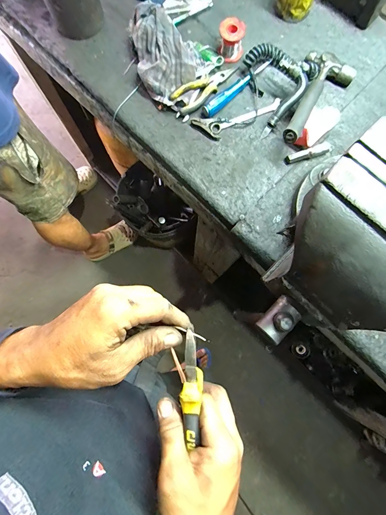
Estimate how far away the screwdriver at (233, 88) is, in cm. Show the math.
Opposite edges: (204, 117), (266, 61)
True size across the view ≈ 17.5 cm
Apparent size = √((266 − 204)² + (117 − 61)²) = 84 px
Focal length ≈ 280 px
Depth = focal length × true size / apparent size = 280 × 17.5 / 84 = 58.3 cm
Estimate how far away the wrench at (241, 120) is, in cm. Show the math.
Opposite edges: (191, 125), (280, 103)
True size across the view ≈ 18.8 cm
Apparent size = √((280 − 191)² + (125 − 103)²) = 92 px
Depth = focal length × true size / apparent size = 280 × 18.8 / 92 = 57.2 cm
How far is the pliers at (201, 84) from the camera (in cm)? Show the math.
Opposite edges: (180, 108), (236, 70)
True size across the view ≈ 13.9 cm
Apparent size = √((236 − 180)² + (108 − 70)²) = 68 px
Depth = focal length × true size / apparent size = 280 × 13.9 / 68 = 57.2 cm
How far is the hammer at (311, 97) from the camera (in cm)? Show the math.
Opposite edges: (354, 68), (285, 142)
True size across the view ≈ 19.5 cm
Apparent size = √((354 − 285)² + (142 − 68)²) = 101 px
Depth = focal length × true size / apparent size = 280 × 19.5 / 101 = 54.1 cm
